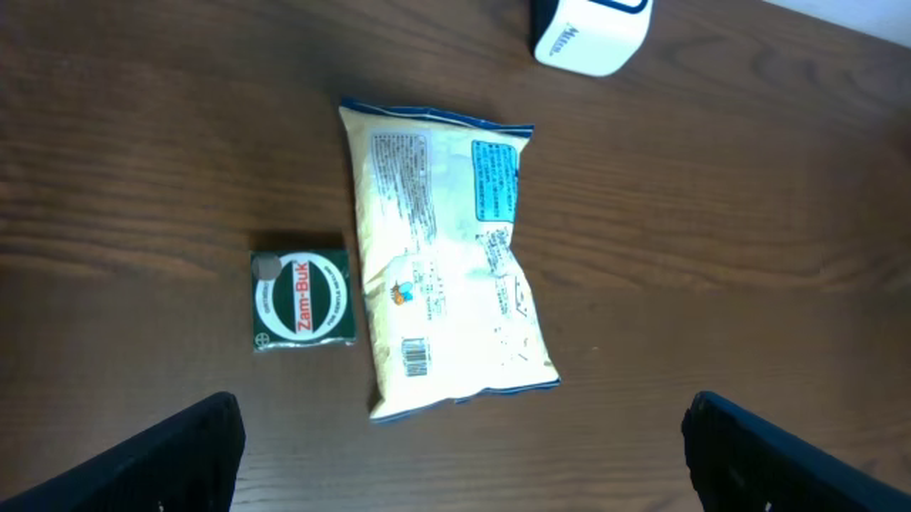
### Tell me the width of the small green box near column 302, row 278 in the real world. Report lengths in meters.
About 0.059 m, judging by the image.

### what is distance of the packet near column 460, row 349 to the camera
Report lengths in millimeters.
Somewhere near 302 mm.

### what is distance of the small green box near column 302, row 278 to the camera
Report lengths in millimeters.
Approximately 295 mm.

